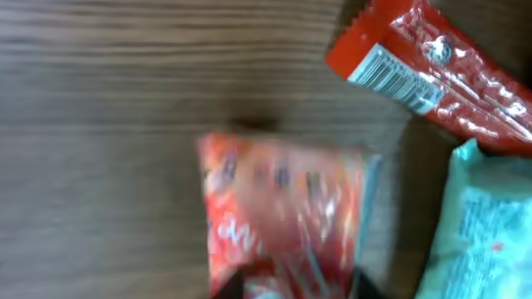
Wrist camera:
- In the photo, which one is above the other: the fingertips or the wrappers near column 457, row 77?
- The wrappers near column 457, row 77 appears above the fingertips in the photo.
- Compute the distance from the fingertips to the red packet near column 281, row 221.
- That's about 2.1 cm.
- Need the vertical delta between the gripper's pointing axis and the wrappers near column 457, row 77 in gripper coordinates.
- Target offset 4.8 cm up.
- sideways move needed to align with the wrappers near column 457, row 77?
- That's 5.6 cm right.
